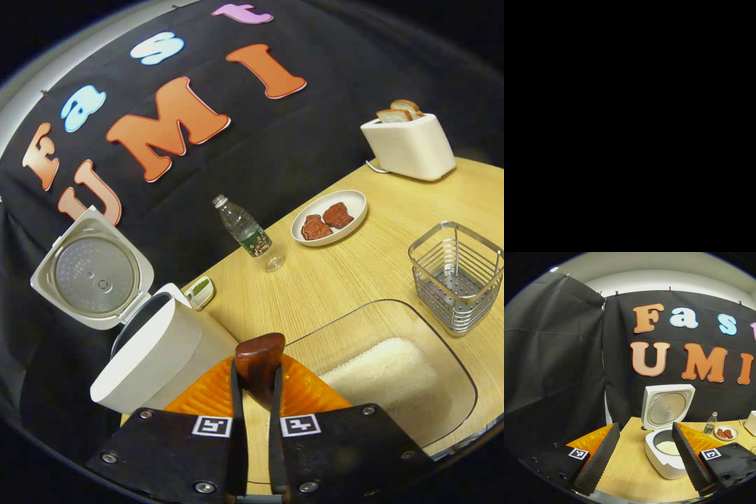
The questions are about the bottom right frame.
**What's the as-the-crow-flies distance from the spot at (613,444) to the rice cooker at (666,448) (centimeters)? Answer in JSON.**
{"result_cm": 46.7}

**Depth to the rice cooker at (666,448), please. Report lengths in centimeters. Answer in JSON.**
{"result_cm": 42.4}

**Which one is less deep in the scene, the spot at (566,375) or the spot at (708,430)? Answer in JSON.**
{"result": "spot at (708,430)"}

**Give me the range from the camera to the spot at (699,402). Report lengths in centimeters. Answer in JSON.**
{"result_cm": 76.0}

**Tell me the distance from the camera to the spot at (613,444). Report lengths in centimeters. Answer in JSON.**
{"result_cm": 11.7}

